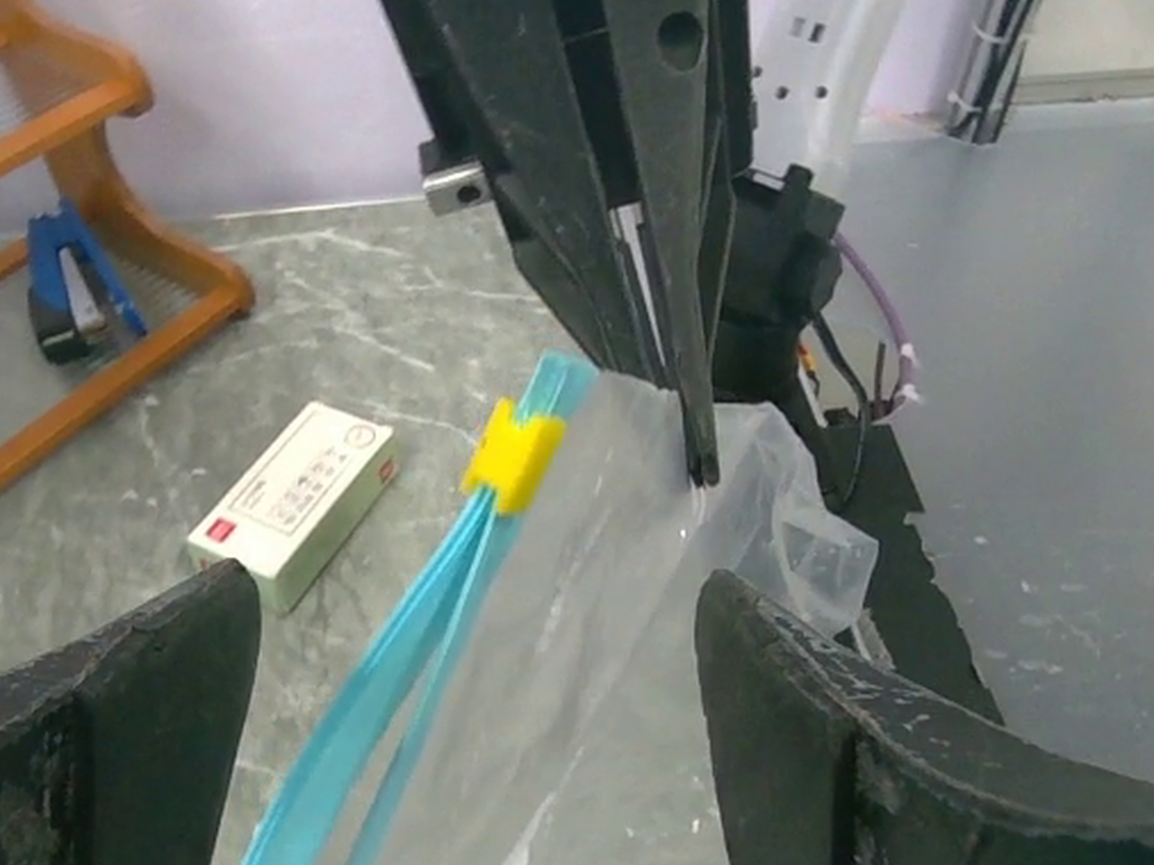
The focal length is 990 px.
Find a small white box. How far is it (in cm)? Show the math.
Pixel: (285, 517)
Endpoints: (252, 465), (346, 536)
Size in pixels = √((346 - 252)² + (536 - 465)²) = 118 px
Actual size ≈ 6.4 cm
Depth = focal length · actual size / size in pixels = 990 · 6.4 / 118 = 53.7 cm
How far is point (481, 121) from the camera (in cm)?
18.4
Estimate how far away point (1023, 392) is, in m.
0.58
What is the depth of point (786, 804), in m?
0.10
